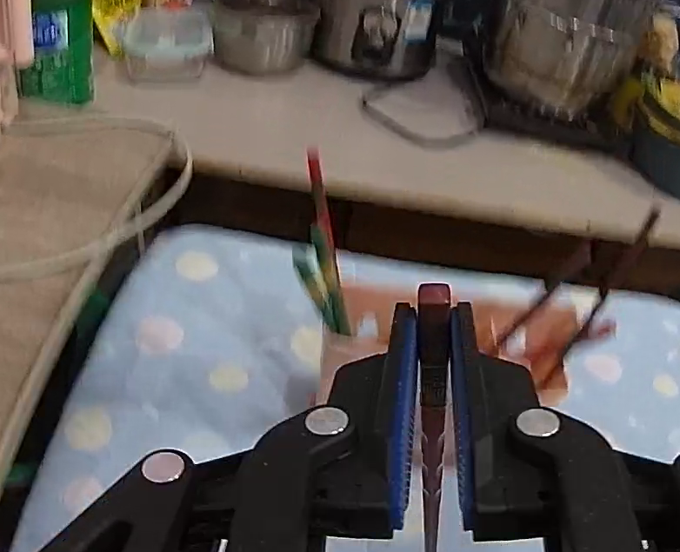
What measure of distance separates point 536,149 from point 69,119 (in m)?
0.707

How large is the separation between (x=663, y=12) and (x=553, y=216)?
689 millimetres

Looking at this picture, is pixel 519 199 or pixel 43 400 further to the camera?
pixel 519 199

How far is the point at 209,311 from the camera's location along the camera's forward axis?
1.705 feet

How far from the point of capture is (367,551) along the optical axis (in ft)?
1.201

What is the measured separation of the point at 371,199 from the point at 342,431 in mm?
606

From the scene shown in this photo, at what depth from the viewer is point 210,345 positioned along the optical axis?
0.491 m

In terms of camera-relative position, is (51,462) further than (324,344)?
Yes

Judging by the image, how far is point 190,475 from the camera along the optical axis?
0.241ft

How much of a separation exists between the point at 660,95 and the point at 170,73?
83.4cm

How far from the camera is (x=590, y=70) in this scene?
0.737 metres

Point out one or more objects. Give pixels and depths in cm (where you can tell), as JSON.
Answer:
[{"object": "green detergent jug", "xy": [58, 32], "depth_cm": 57.6}, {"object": "spotted blue cloth", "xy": [154, 362], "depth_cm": 46.5}, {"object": "rice cooker", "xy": [384, 15], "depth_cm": 79.2}, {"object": "pink holder", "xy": [341, 354]}, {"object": "steel steamer pot", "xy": [571, 15], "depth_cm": 68.0}, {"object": "grey counter", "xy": [293, 128], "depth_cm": 73.6}]

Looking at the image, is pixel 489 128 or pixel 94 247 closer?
pixel 94 247

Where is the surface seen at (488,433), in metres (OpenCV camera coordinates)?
(0.023, 0.026, 0.082)

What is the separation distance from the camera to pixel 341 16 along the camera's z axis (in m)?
0.815

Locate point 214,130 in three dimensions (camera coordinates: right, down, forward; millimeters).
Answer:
(-175, -190, 694)

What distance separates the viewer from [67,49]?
60.1 centimetres

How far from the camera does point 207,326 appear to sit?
19.98 inches
